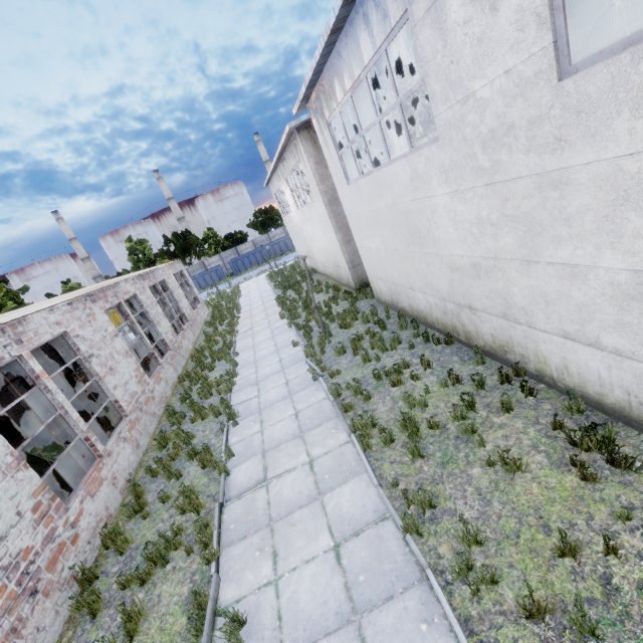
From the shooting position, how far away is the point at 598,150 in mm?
3658

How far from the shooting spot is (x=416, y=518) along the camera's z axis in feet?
15.6

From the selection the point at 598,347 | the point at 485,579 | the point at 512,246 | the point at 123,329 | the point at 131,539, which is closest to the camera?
the point at 485,579

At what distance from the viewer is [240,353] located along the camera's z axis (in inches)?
595

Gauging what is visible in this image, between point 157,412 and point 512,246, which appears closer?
point 512,246

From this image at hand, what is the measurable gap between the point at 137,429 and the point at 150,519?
3.85 m

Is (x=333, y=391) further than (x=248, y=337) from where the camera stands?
No

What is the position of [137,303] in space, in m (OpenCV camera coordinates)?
(-8.72, -0.83, 15.20)

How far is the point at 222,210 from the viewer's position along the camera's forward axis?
7862 cm

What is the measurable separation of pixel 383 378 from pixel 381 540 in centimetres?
427

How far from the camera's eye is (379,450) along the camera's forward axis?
6.40 meters

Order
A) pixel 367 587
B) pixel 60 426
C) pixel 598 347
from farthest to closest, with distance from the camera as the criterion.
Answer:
1. pixel 60 426
2. pixel 598 347
3. pixel 367 587

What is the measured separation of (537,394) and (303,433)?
16.4 feet

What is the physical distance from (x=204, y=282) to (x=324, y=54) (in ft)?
140

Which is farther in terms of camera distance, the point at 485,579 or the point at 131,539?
the point at 131,539

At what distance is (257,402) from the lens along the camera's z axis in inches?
399

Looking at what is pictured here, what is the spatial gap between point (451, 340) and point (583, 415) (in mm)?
3635

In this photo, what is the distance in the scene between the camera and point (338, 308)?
1542cm

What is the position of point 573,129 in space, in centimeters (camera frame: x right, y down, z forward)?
(298, -228, 380)

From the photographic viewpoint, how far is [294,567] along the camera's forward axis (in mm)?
4938

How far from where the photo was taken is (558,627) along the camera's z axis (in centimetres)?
331

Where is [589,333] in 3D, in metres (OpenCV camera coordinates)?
(4.01, 0.17, 4.82)

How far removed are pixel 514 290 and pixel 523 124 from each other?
8.98 feet
